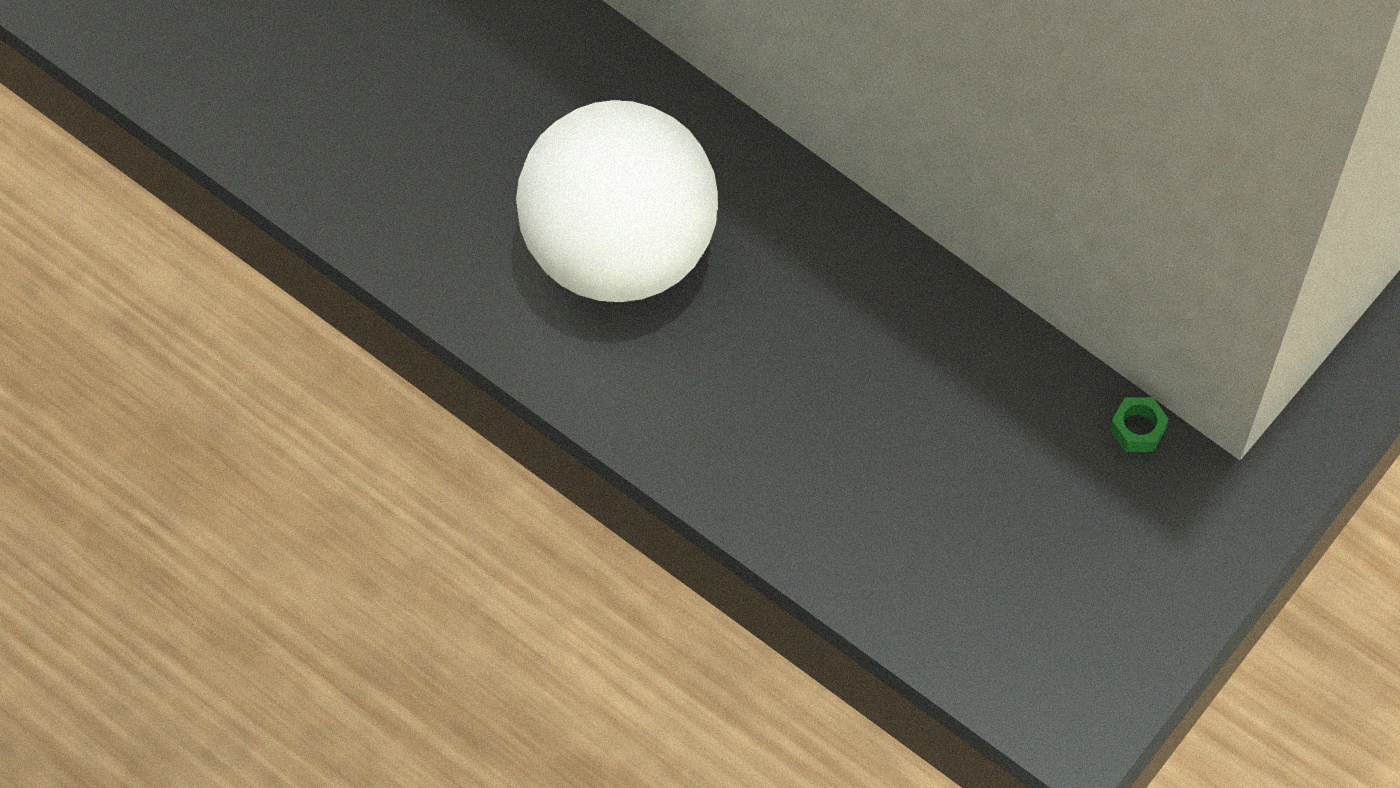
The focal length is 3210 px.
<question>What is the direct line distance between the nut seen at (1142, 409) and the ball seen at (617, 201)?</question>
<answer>11.2 centimetres</answer>
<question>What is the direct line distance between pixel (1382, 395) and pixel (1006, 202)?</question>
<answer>8.7 centimetres</answer>
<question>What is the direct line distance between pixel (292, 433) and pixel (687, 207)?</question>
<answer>83.1 centimetres</answer>
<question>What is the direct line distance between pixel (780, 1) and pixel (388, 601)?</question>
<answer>80.8 centimetres</answer>
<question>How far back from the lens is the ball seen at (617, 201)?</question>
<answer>61.4 centimetres</answer>
